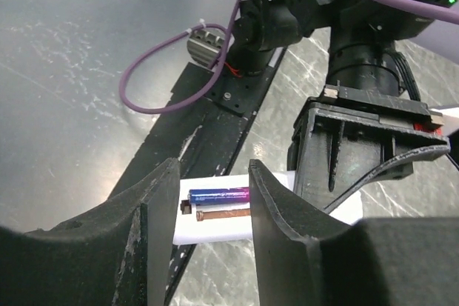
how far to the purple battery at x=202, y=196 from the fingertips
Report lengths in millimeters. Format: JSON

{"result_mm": 74}

